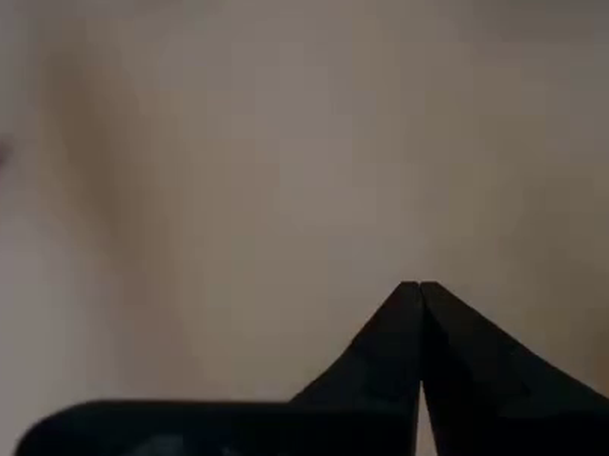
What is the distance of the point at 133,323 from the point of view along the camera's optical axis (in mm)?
167

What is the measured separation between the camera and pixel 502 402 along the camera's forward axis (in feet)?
0.186

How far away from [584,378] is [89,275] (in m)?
0.156

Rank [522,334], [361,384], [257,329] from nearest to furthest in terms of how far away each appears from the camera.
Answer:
[361,384]
[522,334]
[257,329]

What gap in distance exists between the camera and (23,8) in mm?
196

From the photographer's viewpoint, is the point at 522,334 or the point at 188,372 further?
the point at 188,372

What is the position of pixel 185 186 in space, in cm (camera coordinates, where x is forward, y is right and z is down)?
(16.6, -3.8, -1.4)

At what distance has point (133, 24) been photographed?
0.179 metres

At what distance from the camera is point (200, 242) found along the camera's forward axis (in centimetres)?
16.2

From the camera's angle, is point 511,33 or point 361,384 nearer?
point 361,384

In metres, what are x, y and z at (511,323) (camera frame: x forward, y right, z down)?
(0.129, 0.057, 0.027)

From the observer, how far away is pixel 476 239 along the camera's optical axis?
0.439 ft

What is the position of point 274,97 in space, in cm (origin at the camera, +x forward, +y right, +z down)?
(15.9, -0.9, -4.2)

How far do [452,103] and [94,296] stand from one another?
131 mm

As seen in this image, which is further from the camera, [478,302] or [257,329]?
[257,329]

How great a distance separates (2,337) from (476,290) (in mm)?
159

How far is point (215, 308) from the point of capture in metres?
0.158

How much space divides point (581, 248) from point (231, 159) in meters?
0.108

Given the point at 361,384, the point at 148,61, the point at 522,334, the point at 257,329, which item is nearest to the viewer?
the point at 361,384

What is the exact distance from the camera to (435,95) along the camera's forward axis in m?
0.142

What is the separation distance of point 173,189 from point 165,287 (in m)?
0.032

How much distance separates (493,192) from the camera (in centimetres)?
13.4

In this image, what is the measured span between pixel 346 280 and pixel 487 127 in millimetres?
61
